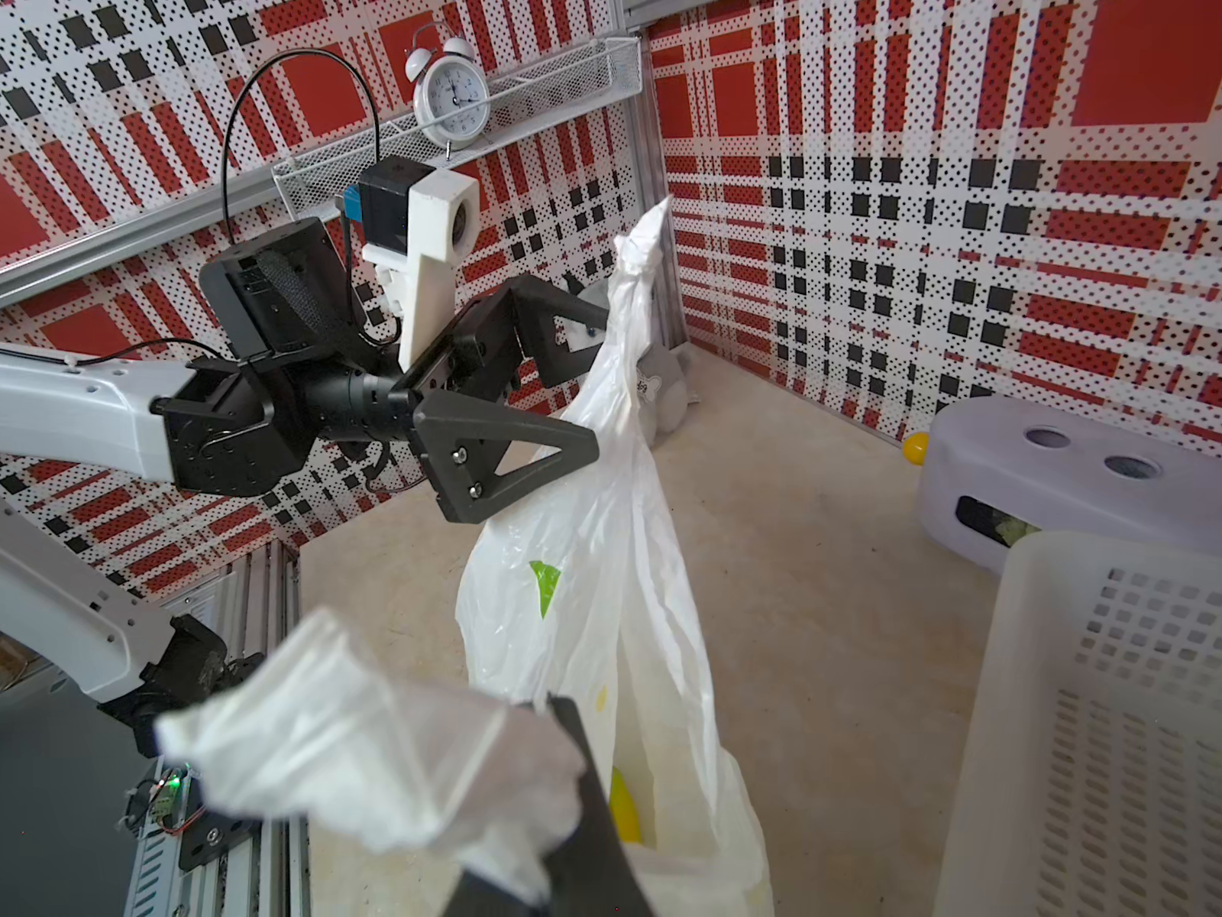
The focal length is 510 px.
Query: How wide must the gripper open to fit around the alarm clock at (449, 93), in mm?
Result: 85 millimetres
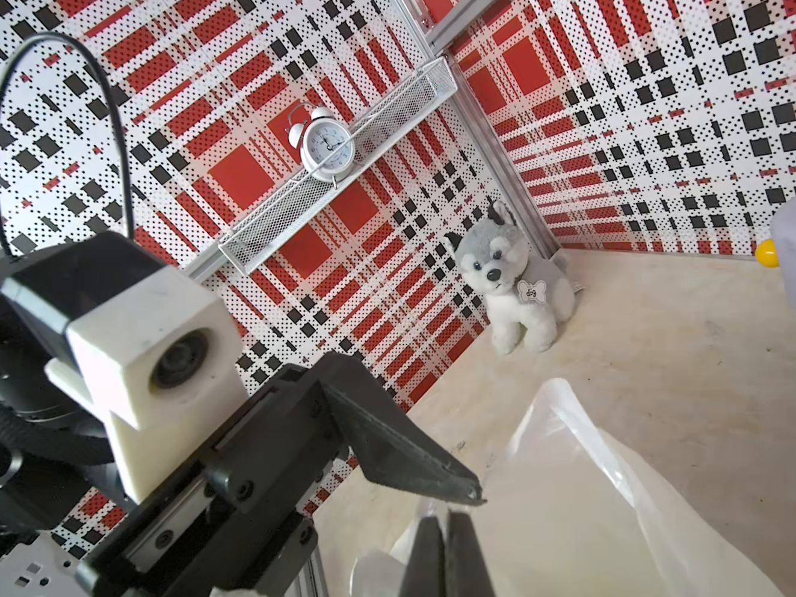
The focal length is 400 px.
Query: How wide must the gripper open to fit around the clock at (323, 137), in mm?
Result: 84 millimetres
